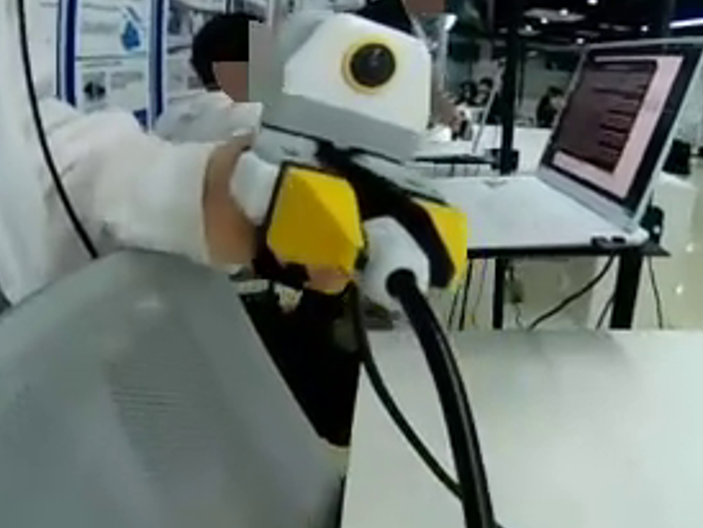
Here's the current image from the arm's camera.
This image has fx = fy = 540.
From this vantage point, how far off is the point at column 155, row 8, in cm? 233.2 cm.
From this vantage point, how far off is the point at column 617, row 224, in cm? 56.5 cm.
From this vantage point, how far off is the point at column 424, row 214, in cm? 19.5 cm.
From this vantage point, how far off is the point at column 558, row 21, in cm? 451.4 cm.
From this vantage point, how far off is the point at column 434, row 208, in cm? 20.2 cm.
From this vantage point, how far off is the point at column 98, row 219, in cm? 30.5 cm.
